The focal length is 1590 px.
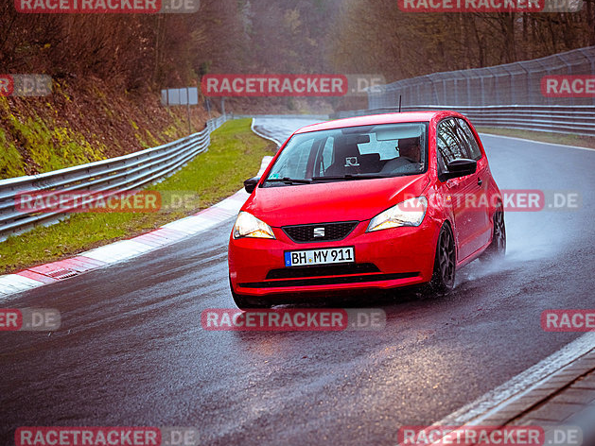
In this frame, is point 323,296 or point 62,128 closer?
point 323,296

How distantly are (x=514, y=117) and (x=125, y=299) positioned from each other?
58.7 metres

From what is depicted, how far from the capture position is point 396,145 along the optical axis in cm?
1499

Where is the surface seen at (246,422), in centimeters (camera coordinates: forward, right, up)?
(808, -26, -101)

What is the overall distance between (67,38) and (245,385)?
42759mm

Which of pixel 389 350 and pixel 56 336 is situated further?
pixel 56 336

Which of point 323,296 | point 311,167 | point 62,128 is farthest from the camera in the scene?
point 62,128

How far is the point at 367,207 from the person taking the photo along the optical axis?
1288 centimetres

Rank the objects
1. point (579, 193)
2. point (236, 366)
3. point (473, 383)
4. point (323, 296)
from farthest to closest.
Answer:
point (579, 193) → point (323, 296) → point (236, 366) → point (473, 383)

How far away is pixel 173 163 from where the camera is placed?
170ft

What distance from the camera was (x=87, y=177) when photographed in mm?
32244

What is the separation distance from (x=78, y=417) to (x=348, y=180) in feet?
19.5

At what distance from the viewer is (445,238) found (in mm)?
13447

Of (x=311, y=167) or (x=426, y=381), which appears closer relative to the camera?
(x=426, y=381)

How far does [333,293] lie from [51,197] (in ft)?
55.0

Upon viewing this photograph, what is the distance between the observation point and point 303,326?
40.9ft

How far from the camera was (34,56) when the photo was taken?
46.7 meters

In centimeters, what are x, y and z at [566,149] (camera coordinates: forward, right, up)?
(4698, 792, 216)

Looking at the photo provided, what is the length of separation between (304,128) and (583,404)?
30.2 feet

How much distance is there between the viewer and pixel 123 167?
123 ft

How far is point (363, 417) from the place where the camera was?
7.96 m

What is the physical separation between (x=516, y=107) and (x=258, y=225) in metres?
60.3

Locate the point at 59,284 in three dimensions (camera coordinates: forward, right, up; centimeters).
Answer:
(1946, -291, -76)
